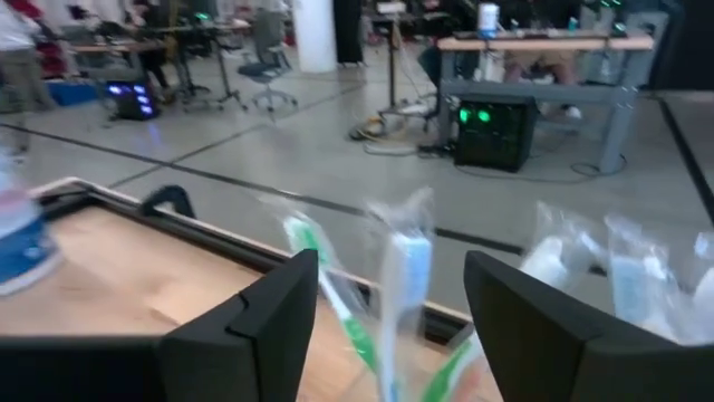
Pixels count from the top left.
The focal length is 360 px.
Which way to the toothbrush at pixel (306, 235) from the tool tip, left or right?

left

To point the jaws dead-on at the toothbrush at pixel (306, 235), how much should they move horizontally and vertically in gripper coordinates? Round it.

left by 1 inch and down by 1 inch

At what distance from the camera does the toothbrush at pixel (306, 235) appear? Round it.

8 inches

